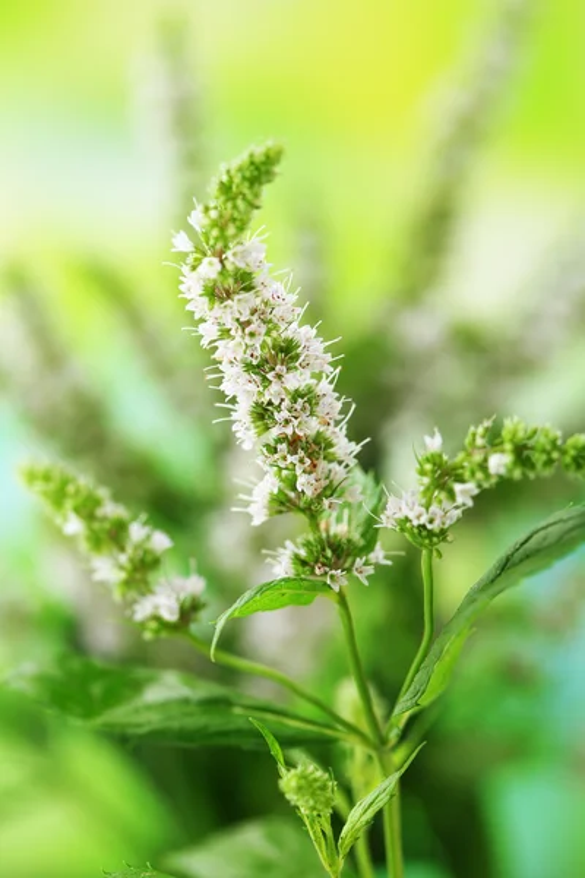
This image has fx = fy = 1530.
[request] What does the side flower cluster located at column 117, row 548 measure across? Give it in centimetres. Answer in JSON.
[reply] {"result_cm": 0.9}
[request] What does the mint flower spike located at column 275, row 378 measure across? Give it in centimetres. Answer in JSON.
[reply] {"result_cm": 1.2}
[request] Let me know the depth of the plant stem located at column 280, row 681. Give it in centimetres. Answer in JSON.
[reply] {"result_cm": 18.7}
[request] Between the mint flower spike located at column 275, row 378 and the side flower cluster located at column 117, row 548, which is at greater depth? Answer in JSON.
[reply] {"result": "side flower cluster"}
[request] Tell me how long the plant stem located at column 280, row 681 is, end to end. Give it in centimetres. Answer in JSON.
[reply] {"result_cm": 2.6}
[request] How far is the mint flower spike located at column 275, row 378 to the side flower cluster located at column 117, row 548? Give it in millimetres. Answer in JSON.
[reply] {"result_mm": 45}
